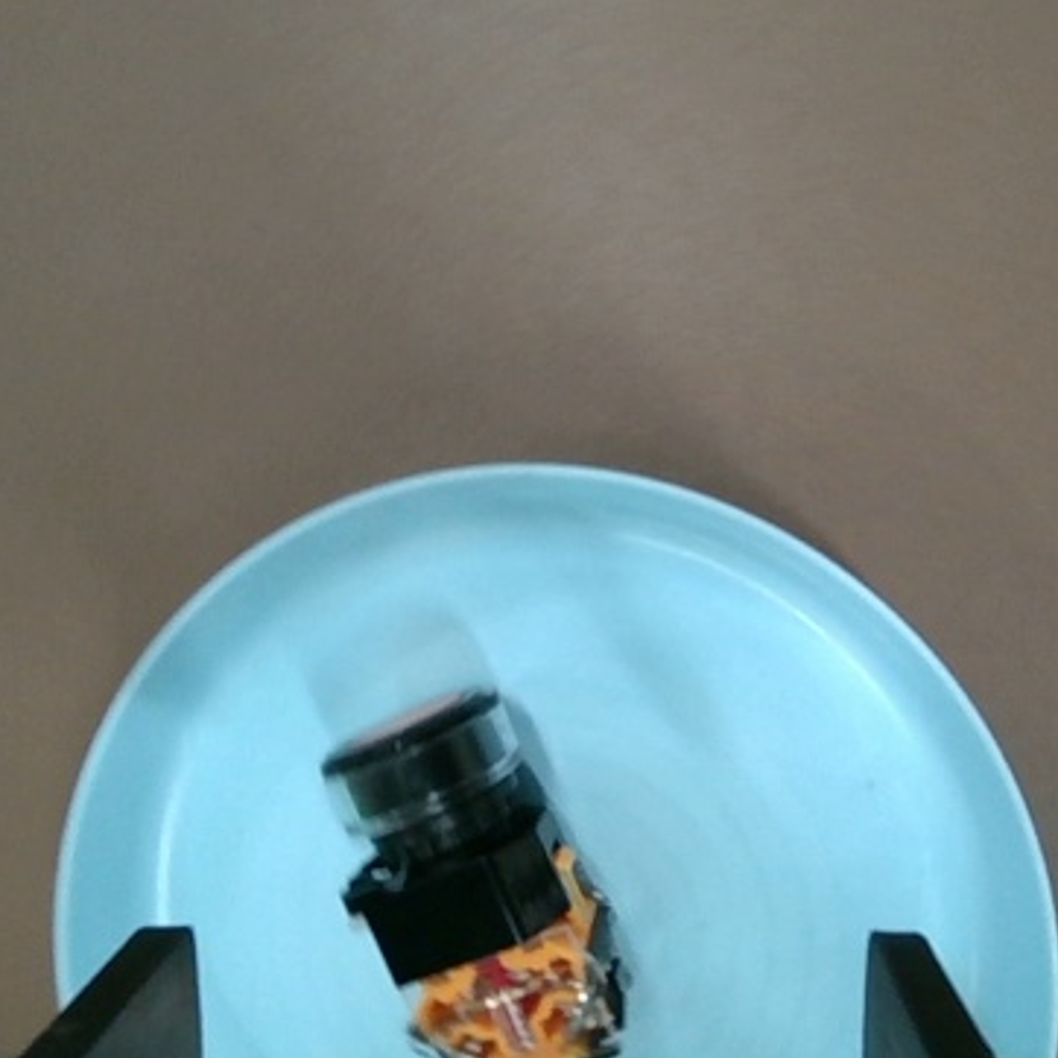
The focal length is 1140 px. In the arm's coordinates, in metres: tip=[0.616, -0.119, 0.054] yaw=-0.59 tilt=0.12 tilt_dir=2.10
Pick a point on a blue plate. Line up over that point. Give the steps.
Blue plate: pixel (773, 773)
Spot straight below the gripper: (566, 911)
Offset right in the picture ≈ 0.036 m
Offset up in the picture ≈ 0.022 m
Picture right, in the arm's axes = (cos(yaw), sin(yaw)) = (cos(-0.59), sin(-0.59)) = (0.831, -0.556)
Picture up, in the arm's axes = (-sin(yaw), cos(yaw)) = (0.556, 0.831)
Move = offset right × picture right + offset up × picture up = 0.036 × (0.831, -0.556) + 0.022 × (0.556, 0.831) = (0.042, -0.002) m
Target = tip + move = (0.616, -0.119) + (0.042, -0.002) = (0.658, -0.121) m
Distance to move = √(0.042² + (-0.002)²) = 0.042 m
Lined up to begin with (within 0.02 m)? 0.042 ≥ 0.02, so no
